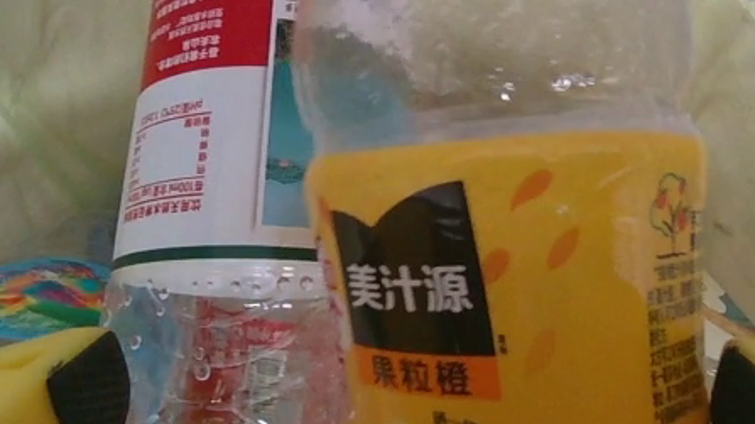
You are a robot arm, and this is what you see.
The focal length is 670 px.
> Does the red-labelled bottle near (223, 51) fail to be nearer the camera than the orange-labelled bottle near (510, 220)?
Yes
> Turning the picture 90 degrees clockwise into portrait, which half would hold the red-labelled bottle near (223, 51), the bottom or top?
Top
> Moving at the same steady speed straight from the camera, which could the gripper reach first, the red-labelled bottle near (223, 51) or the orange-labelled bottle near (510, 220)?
The orange-labelled bottle
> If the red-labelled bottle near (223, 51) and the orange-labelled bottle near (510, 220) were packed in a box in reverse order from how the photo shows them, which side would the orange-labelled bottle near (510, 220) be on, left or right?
Left
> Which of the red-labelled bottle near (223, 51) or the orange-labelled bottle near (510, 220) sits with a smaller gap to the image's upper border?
The red-labelled bottle
